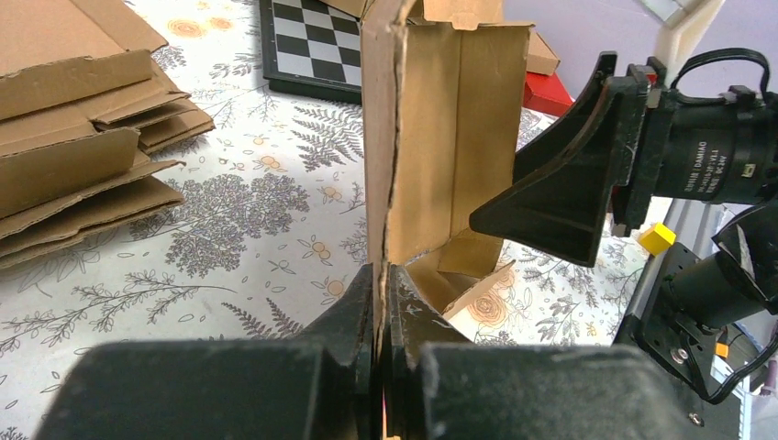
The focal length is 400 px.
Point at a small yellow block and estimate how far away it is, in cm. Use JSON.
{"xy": [657, 238], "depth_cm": 45.8}
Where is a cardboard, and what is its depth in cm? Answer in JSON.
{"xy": [66, 61], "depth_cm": 25.2}
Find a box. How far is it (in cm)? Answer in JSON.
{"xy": [541, 57], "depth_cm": 58.7}
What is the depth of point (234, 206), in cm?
30.3
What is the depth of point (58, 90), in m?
0.262
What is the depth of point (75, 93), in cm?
27.2
